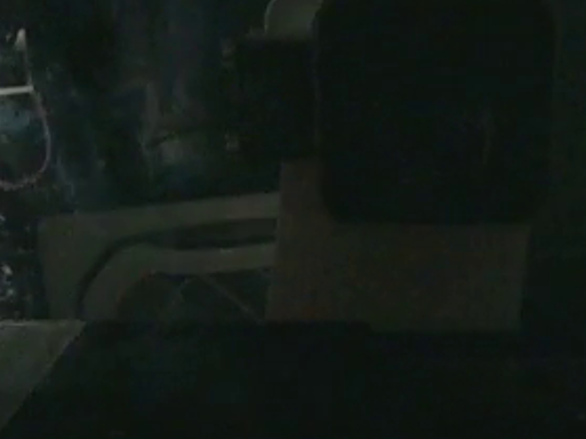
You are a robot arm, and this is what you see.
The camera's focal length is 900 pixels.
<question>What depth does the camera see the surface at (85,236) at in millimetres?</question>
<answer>Roughly 96 mm from the viewpoint.</answer>
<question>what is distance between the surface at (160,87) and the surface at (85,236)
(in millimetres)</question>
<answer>My estimate is 17 mm.</answer>
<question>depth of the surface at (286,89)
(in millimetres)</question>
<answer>Approximately 92 mm.</answer>
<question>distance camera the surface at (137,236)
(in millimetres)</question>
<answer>Around 95 mm.</answer>
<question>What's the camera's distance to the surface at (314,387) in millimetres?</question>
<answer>Somewhere near 94 mm.</answer>
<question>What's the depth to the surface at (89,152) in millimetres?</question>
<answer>The camera is 95 mm from the surface at (89,152).</answer>
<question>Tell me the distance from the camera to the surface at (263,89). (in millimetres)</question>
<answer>92 mm from the camera.</answer>
